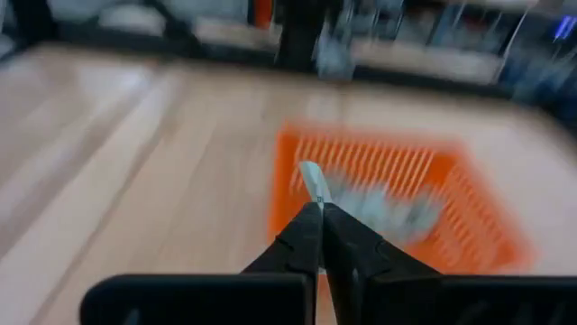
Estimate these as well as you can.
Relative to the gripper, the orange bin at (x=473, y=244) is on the right.
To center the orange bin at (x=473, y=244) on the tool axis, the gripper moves 118 millimetres to the right and 69 millimetres down.
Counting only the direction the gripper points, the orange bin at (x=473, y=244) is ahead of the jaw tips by 76 millimetres.
